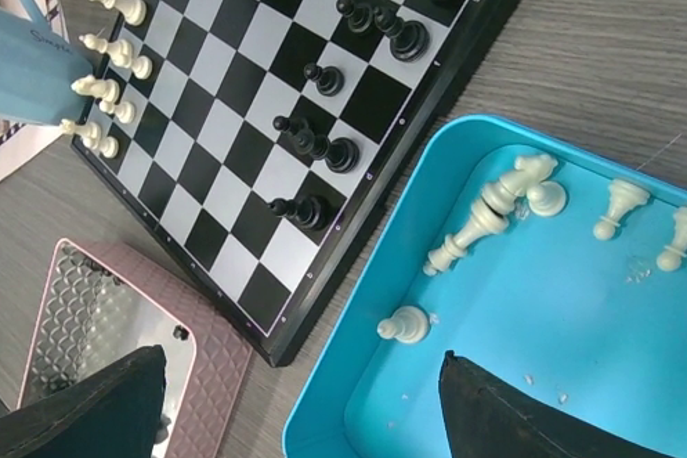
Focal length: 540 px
the small pawn @ (408, 325) forward distance from tips along the approach axis = 8.4 cm
the blue tray @ (635, 347) left/right of gripper = right
the off-white chessman @ (132, 7) depth from viewpoint = 38.9 cm
the off-white chessman @ (132, 7) left or right of hand = left
the board @ (230, 36) from gripper fingertips = 27.2 cm
the blue tray @ (635, 347) offset from the gripper tips along pointing direction = 4.7 cm
